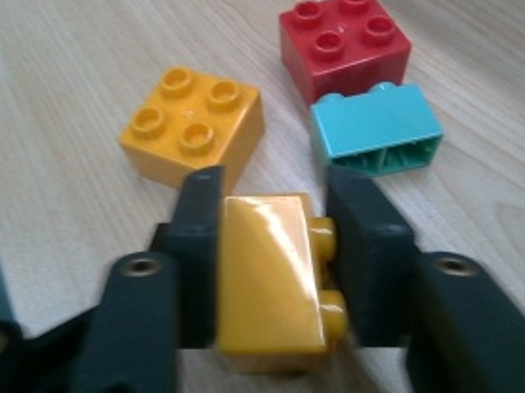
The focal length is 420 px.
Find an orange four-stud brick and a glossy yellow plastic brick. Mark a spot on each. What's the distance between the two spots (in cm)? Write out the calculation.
Orange four-stud brick: at (189, 124), depth ≈ 11.4 cm
Glossy yellow plastic brick: at (270, 277), depth ≈ 7.6 cm
Offset across the image ≈ 3.8 cm
Depth offset = 11.4 - 7.6 = 3.8 cm
Total distance = sqrt(offset across the image^2 + depth offset^2) = sqrt(3.8^2 + 3.8^2) = 5.4 cm
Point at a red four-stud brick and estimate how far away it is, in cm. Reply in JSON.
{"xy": [344, 39], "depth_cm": 12.6}
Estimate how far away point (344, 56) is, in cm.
12.3
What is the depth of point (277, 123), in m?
0.138
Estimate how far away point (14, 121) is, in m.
0.156
